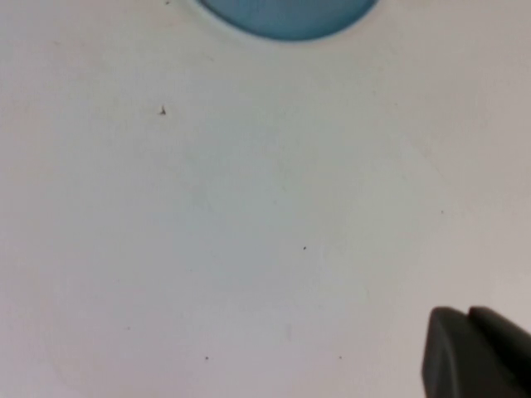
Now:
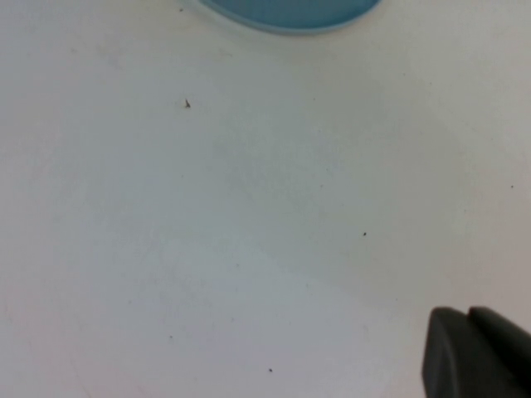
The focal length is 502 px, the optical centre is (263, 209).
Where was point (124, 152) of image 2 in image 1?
[100, 157]
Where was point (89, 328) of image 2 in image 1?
[62, 315]
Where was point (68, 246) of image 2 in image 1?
[46, 243]
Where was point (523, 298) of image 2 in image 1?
[426, 309]
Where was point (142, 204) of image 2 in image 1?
[113, 208]
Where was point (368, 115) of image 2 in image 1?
[331, 133]
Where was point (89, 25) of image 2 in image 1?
[72, 16]
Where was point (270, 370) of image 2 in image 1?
[209, 355]
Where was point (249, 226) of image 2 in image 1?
[207, 234]
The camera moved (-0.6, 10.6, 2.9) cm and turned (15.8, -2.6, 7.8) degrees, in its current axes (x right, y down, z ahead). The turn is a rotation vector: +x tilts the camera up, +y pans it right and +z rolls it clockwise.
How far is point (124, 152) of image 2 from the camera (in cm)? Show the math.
In image 1: (100, 157)
Lens distortion: small
With the camera's turn undone = (100, 157) rotated by (-15.8, 2.6, -7.8) degrees = (127, 317)
Disparity in y = 317 - 152 = 165 px
Pixels from centre = 317 - 209 = 108 px
Depth = (focal length * move down - pixels from centre * move ahead) / disparity = (502 * 10.6 - 108 * 2.9) / 165 = (5321.2 - 313.2) / 165 = 5008 / 165 = 30.4 cm
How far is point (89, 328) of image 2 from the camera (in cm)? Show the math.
In image 1: (62, 315)
Lens distortion: small
With the camera's turn undone = (62, 315) rotated by (-15.8, 2.6, -7.8) degrees = (95, 498)
Disparity in y = 498 - 328 = 170 px
Pixels from centre = 498 - 209 = 289 px
Depth = (focal length * move down - pixels from centre * move ahead) / disparity = (502 * 10.6 - 289 * 2.9) / 170 = (5321.2 - 838.1) / 170 = 4483.1 / 170 = 26.4 cm
